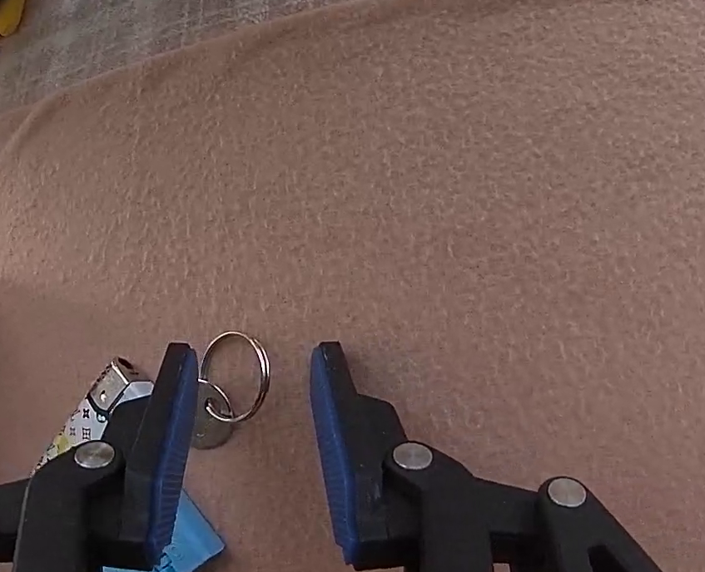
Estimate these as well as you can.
Give me the range from the camera to the surface at x=296, y=470.

12.9 cm

Give me the range from the camera to the surface at x=370, y=547.

7.0 cm

Give me the range from the camera to the surface at x=468, y=361.

12.2 cm

Give me the range from the camera to the surface at x=523, y=220.

12.2 cm

Give me the range from the camera to the surface at x=619, y=482.

10.7 cm

Give me the range from the camera to the surface at x=390, y=274.

13.0 cm

What's the depth of the surface at x=300, y=88 in this frame?

14.3 cm

